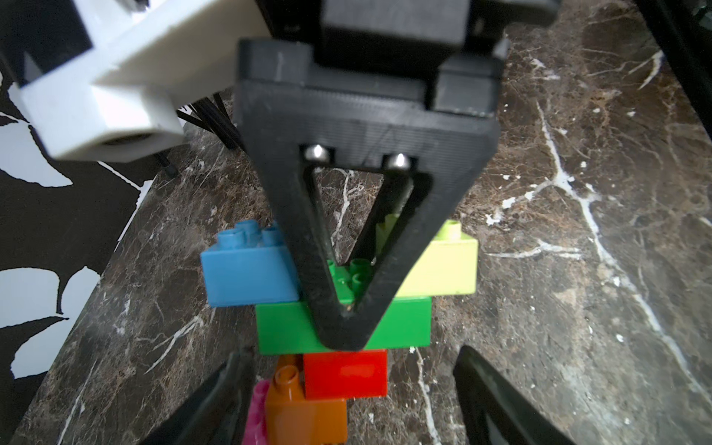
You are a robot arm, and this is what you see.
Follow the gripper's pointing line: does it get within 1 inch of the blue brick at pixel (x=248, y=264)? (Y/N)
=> N
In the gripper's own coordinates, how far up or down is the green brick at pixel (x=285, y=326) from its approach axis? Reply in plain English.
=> Looking through the wrist camera, the vertical separation between the gripper's forward line and the green brick at pixel (x=285, y=326) is 0.6 inches up.
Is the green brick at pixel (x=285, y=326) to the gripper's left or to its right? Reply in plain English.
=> The green brick at pixel (x=285, y=326) is positioned to the gripper's left.
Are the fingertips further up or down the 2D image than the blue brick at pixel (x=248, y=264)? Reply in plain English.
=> The fingertips are further down in the 2D image.
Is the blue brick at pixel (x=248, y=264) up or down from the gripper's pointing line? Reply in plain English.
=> In the gripper's own frame, the vertical direction toward the blue brick at pixel (x=248, y=264) is up.
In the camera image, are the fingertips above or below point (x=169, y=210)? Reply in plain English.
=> The fingertips appear below point (x=169, y=210) in the camera image.
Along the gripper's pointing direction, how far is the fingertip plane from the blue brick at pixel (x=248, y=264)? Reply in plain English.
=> Counting only the direction the gripper points, the blue brick at pixel (x=248, y=264) is ahead of the jaw tips by 0.2 inches.
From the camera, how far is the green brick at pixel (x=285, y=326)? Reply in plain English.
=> The green brick at pixel (x=285, y=326) sits 3.4 inches from the camera.
